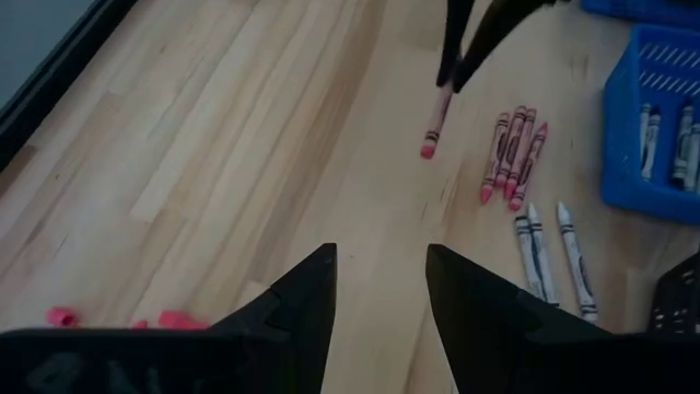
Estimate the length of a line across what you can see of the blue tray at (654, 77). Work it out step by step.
Real size ≈ 15.4 cm
Opposite edges: (650, 25), (650, 213)
Size in pixels = 213 - 25 = 188 px
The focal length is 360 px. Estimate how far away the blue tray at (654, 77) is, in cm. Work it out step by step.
Distance from the camera = focal length · real size / size in pixels = 360 · 15.4 / 188 = 29.5 cm
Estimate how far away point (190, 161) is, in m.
0.316
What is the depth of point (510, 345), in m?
0.061
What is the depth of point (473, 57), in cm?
21.9
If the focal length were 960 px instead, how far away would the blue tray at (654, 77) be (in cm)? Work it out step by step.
Distance from the camera = focal length · real size / size in pixels = 960 · 15.4 / 188 = 78.6 cm
